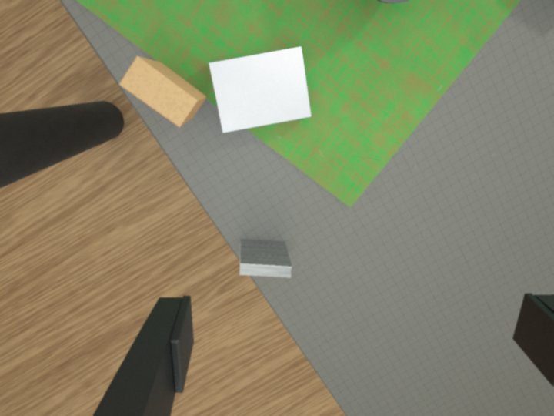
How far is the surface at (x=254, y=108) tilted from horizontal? 0°
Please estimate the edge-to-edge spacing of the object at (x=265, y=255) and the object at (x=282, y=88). 0.116 m
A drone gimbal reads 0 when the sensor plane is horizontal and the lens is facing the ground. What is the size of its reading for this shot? 17°
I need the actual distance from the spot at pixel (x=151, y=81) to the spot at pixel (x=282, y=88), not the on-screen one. 0.133 m
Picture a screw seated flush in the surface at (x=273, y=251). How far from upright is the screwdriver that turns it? 90°
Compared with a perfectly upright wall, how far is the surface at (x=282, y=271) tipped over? 90°
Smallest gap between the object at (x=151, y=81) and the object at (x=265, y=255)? 0.136 m
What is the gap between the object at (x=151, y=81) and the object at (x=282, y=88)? 0.009 m
